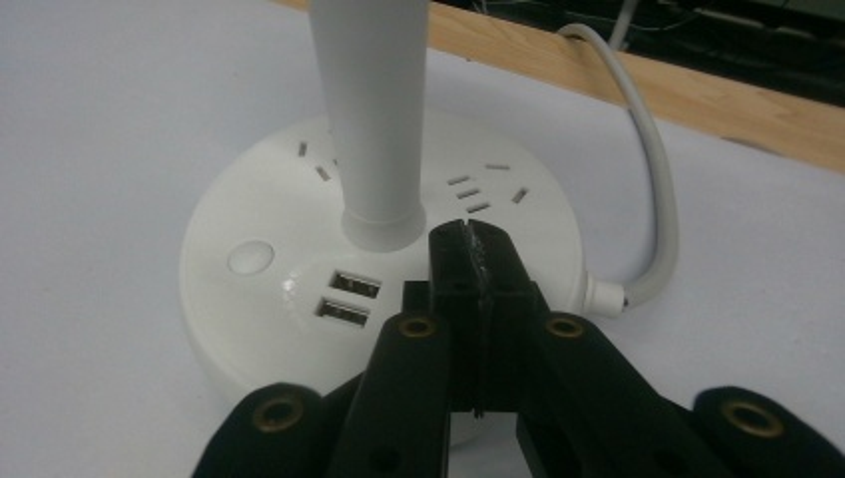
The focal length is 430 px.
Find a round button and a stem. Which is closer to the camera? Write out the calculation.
Round button: at (250, 257), depth ≈ 11.8 cm
Stem: at (371, 110), depth ≈ 8.8 cm
Comparison: 8.8 < 11.8
Answer: stem
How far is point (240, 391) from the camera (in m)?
0.098
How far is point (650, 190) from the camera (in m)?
0.179
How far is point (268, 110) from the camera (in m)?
0.207
